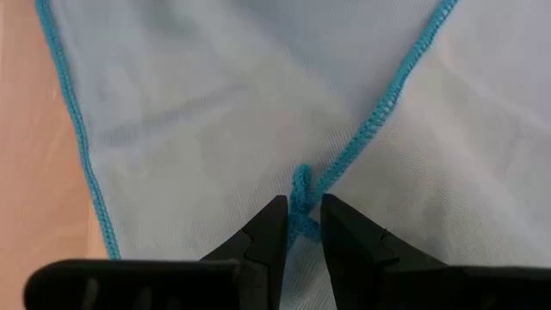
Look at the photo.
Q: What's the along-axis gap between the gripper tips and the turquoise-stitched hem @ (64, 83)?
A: Around 4.2 centimetres to go.
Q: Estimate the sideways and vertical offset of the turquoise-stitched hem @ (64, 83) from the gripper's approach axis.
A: Move 11.4 centimetres left and 4.4 centimetres up.
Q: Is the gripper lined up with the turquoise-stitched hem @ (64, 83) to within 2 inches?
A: No.
